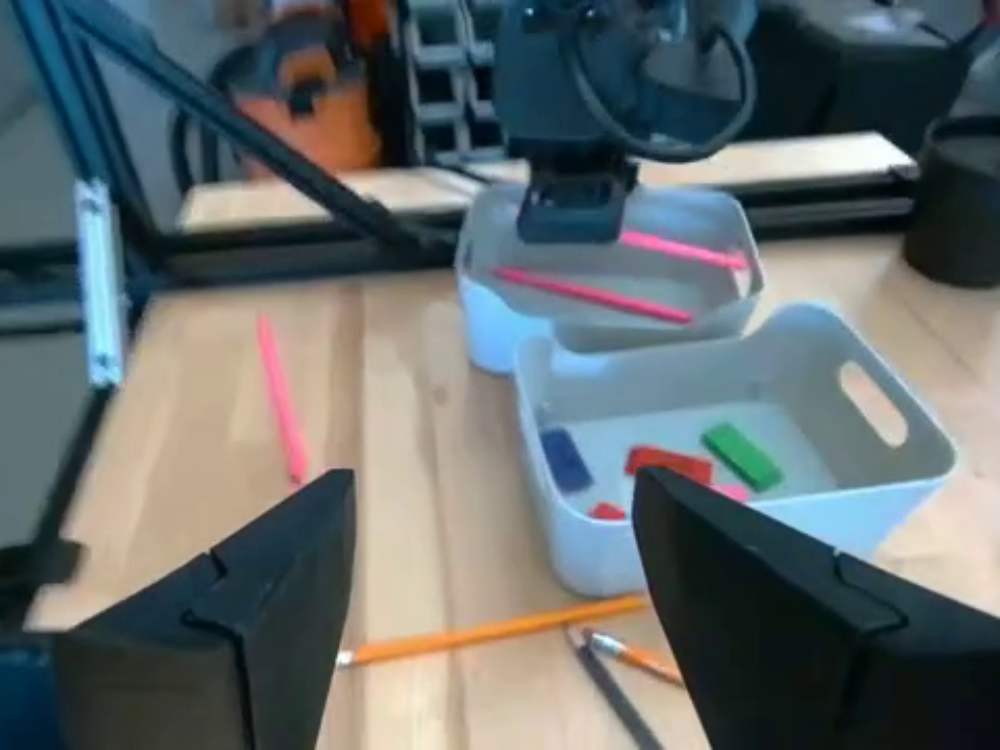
From the camera's view, is it false that the pink pencil at [594, 294] is to the left of the gripper?
Answer: Yes
To make 'the pink pencil at [594, 294] is ___ the camera than the orange pencil at [440, 642]' false, which would you put in the blank, closer to or farther from?
Answer: Closer to
One person says the orange pencil at [440, 642] is left of the dark pencil at [598, 673] in the camera view; another says right. Which word did the correct person use: right or left?
Answer: Left
Leave the leftmost of the two items and take the other. Which one gets taken, the dark pencil at [598, 673] or the orange pencil at [440, 642]?
Answer: The dark pencil
If pixel size alone were used to judge real size, would that method underestimate or overestimate the pink pencil at [594, 294] relative to the orange pencil at [440, 642]?
Answer: Underestimate
From the camera's view, if a tape measure were pulled out from the pink pencil at [594, 294] to reach the gripper, which way would it extend, right or left?
Answer: Left
